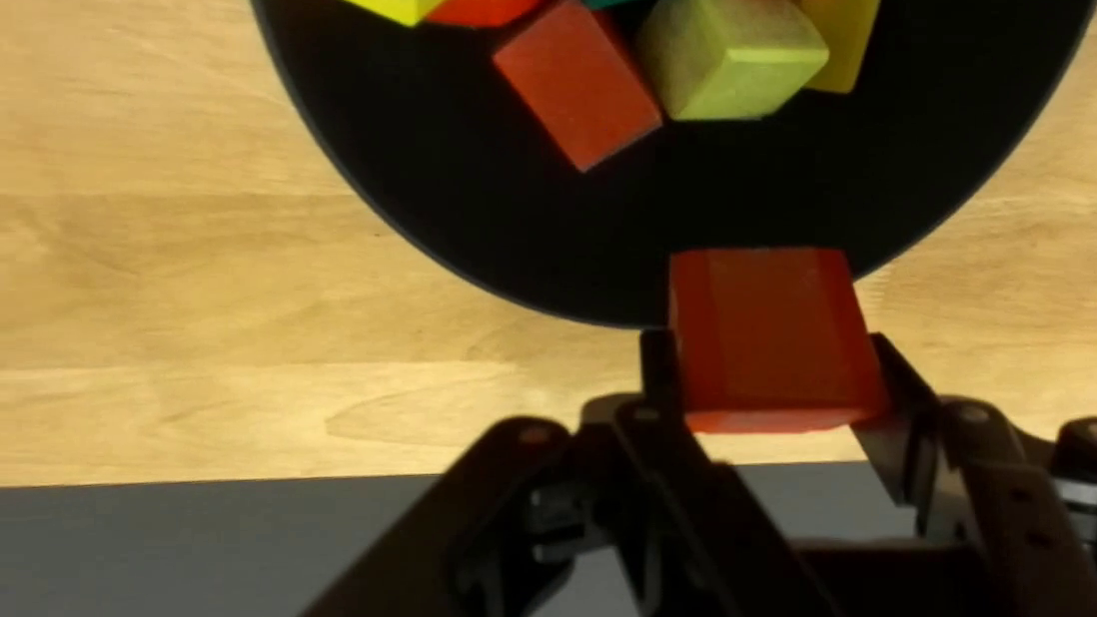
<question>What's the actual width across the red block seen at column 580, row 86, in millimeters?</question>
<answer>37 millimeters</answer>
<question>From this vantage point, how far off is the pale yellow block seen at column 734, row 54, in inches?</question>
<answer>6.6 inches</answer>
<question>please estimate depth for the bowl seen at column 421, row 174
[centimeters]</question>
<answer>17.4 centimeters</answer>
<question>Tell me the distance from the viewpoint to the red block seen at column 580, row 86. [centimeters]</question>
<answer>18.0 centimeters</answer>
